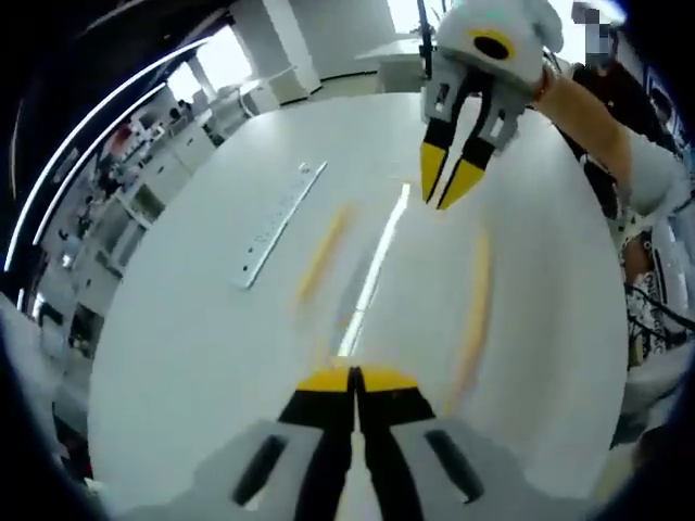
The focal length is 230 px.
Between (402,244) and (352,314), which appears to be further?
(402,244)

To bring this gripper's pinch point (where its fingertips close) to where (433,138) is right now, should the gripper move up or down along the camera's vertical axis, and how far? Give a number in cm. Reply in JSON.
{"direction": "up", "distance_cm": 14.3}

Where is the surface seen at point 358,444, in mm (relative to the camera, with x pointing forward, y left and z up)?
(170, -6, -179)

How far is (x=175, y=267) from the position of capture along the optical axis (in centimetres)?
38.9

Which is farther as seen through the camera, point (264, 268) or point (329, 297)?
point (264, 268)

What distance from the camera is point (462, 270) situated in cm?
24.4

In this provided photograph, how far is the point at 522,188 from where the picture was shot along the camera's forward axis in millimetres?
284

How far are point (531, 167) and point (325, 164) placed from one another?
41.0 cm

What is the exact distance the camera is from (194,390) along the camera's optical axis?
0.761 ft

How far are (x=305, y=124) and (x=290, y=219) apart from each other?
419 mm

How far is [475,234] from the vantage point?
26.4cm

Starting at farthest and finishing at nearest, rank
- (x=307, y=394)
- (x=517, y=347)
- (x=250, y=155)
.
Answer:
1. (x=250, y=155)
2. (x=517, y=347)
3. (x=307, y=394)

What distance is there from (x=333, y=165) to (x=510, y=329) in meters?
0.40

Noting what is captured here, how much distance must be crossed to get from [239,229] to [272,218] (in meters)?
0.07

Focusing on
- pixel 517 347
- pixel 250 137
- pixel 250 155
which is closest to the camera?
pixel 517 347

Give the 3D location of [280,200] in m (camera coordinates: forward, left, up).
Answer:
(0.398, 0.132, 0.111)

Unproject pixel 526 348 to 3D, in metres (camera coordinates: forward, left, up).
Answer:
(0.176, -0.182, -0.093)

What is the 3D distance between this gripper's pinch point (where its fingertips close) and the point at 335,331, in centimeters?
12.3

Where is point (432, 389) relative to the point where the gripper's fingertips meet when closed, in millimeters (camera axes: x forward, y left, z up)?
(62, -80, -73)

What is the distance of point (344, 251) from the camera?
0.981ft

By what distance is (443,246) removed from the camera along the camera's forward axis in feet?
0.88

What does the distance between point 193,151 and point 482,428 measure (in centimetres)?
249.7

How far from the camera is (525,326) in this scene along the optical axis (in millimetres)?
189

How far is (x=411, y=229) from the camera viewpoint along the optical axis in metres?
0.29

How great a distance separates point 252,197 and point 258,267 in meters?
0.20

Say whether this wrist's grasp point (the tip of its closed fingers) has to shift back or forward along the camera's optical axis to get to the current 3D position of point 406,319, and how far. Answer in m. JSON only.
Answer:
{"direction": "forward", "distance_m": 0.107}

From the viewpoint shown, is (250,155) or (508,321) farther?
(250,155)
